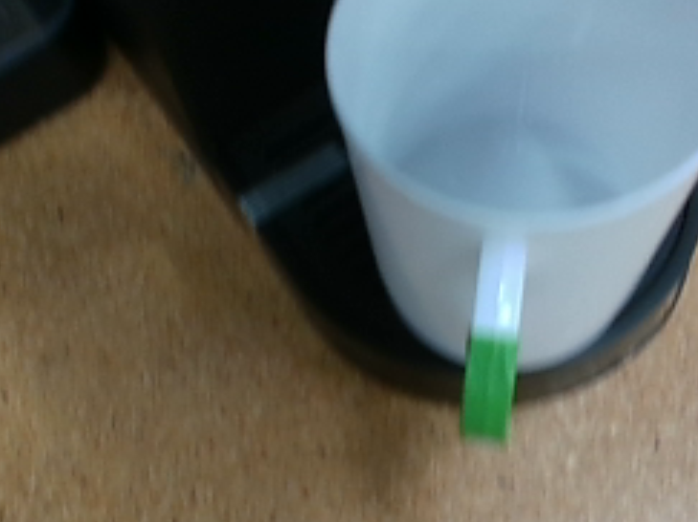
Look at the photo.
Prompt: Could you check if the point at [455, 213] is closer to the camera than 9.9cm?
Response: no

Prompt: Find the distance between the point at [328, 271] and the camera. (in centimetres) Number only.
Response: 23.5

Prompt: If I'm looking through this camera, how far away is the point at [280, 176] (centimetres)? Number only.
Response: 24.9

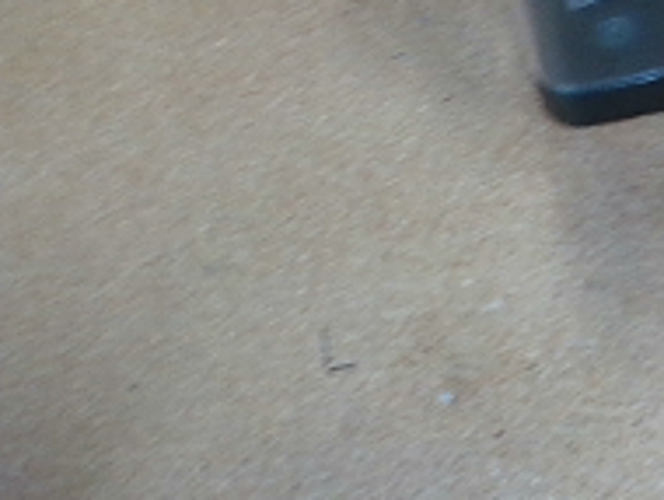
Prompt: Could you check if the point at [585, 473] is closer to the camera than 20cm?
Response: no

Prompt: Find the distance between the point at [19, 463] and the camera. (in centimetres) Number only.
Response: 51.3

Prompt: If I'm looking through this camera, how far away is the point at [330, 134] (centimetres)? Number only.
Response: 53.0

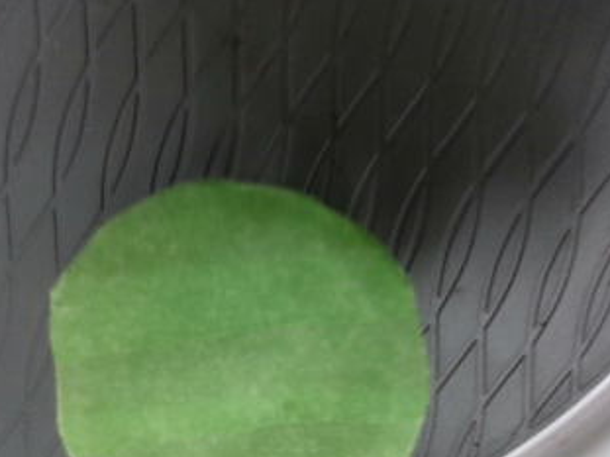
Prompt: Could you check if the point at [116, 71] is closer to the camera than 7cm?
Response: no

Prompt: Find the distance between the point at [104, 191] and the camera. (in centimetres) Number only.
Response: 12.2

Prompt: If I'm looking through this camera, how far away is the point at [554, 199] (centimetres)? Number only.
Response: 11.8

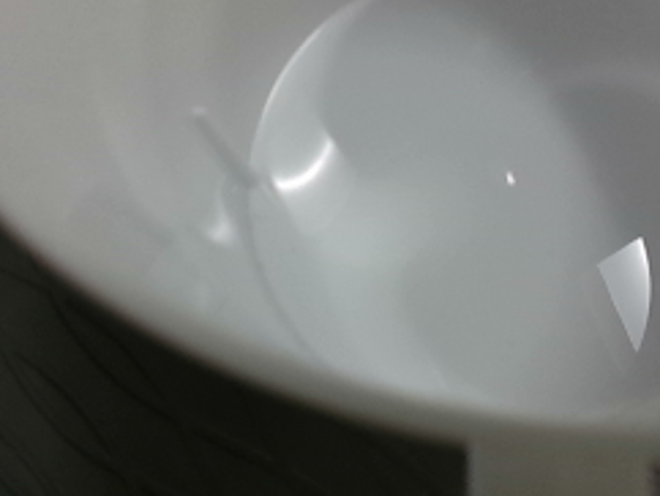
Prompt: Could you check if the point at [287, 124] is closer to the camera than 6cm?
Response: no

Prompt: Find the distance between the point at [6, 459] and the camera. (in centimetres) Number only.
Response: 11.6

Prompt: If I'm looking through this camera, how far away is the point at [293, 211] (centimetres)? Number only.
Response: 10.8

